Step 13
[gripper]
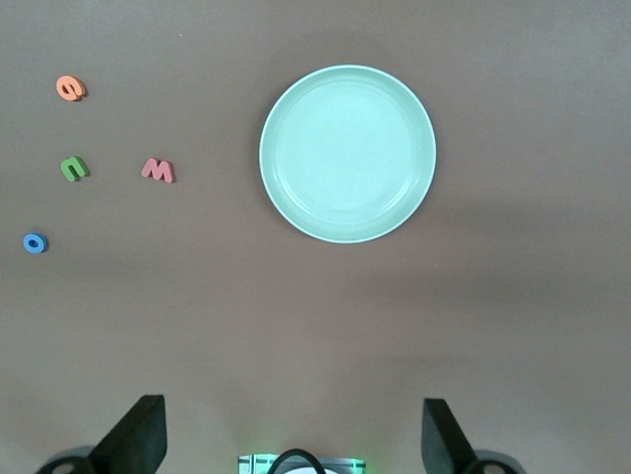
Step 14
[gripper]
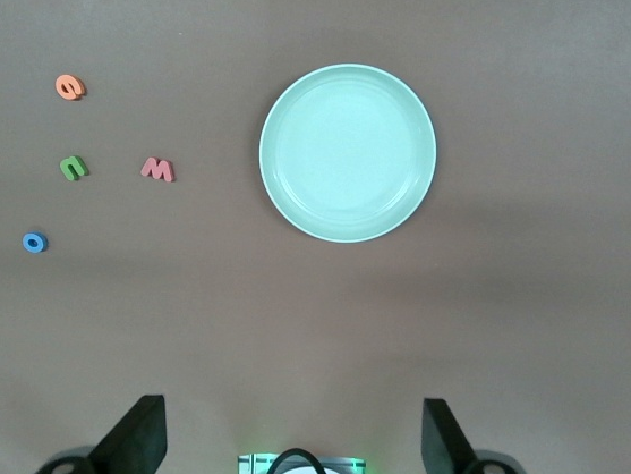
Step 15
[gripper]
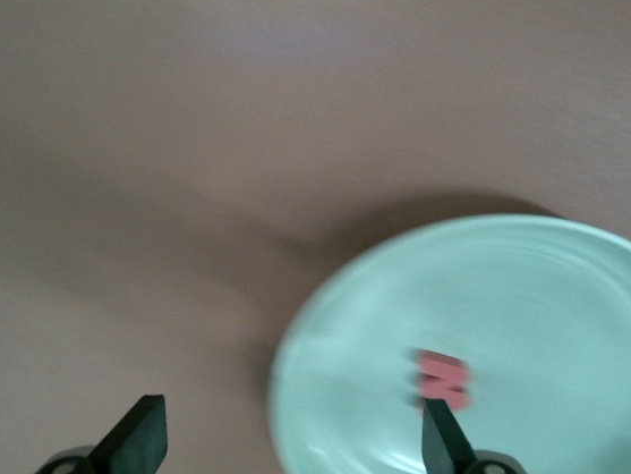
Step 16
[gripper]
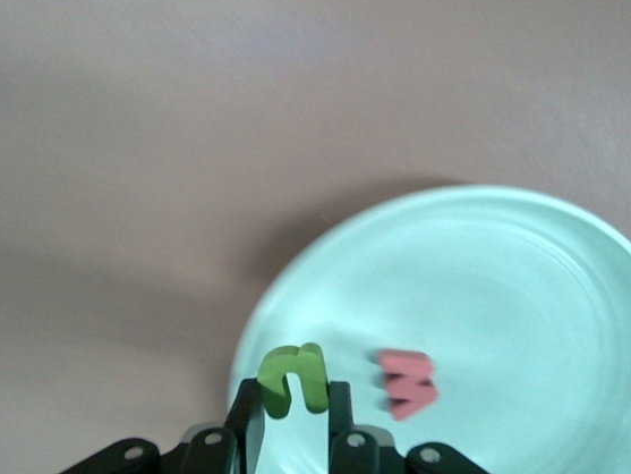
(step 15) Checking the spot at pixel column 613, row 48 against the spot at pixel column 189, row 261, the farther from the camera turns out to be the spot at pixel column 189, row 261.
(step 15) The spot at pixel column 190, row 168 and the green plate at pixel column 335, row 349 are 0.11 m apart.
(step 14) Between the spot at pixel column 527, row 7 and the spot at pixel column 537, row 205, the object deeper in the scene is the spot at pixel column 537, row 205.
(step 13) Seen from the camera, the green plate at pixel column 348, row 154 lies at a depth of 0.51 m.
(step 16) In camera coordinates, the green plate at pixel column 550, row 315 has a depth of 0.20 m.
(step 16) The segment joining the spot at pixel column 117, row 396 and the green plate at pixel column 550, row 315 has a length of 0.21 m.
